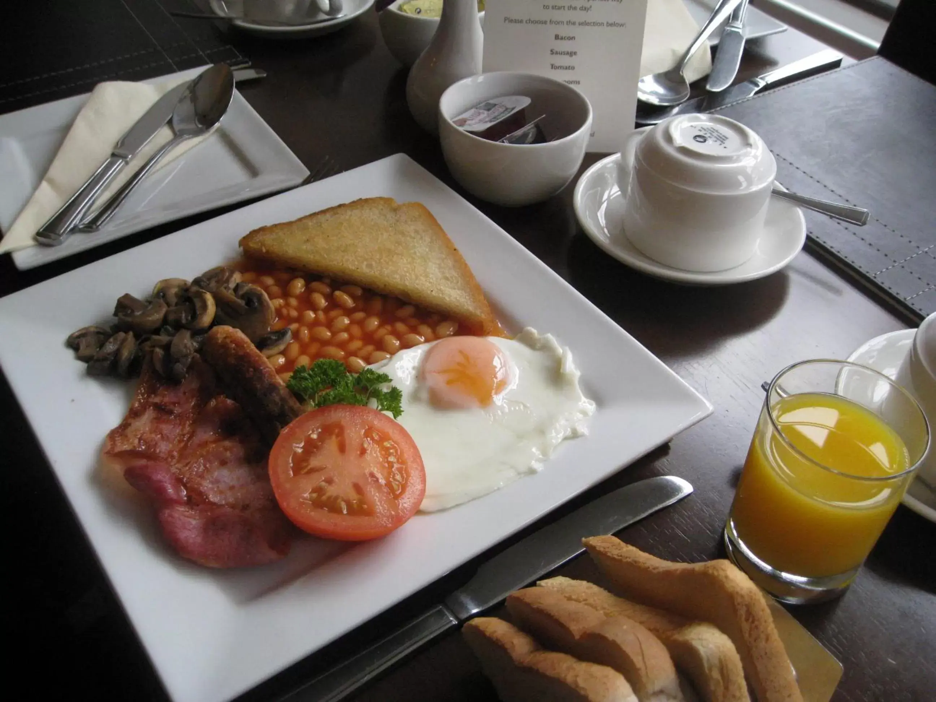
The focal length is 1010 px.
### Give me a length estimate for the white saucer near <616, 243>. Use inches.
Somewhere around 5.1in.

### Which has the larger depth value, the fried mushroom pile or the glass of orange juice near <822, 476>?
The fried mushroom pile is deeper.

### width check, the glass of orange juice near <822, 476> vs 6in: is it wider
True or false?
False.

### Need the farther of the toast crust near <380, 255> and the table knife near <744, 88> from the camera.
The table knife is further away.

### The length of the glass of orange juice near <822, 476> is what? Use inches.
I'd say 3.8in.

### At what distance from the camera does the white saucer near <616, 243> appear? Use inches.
The depth is 22.0in.

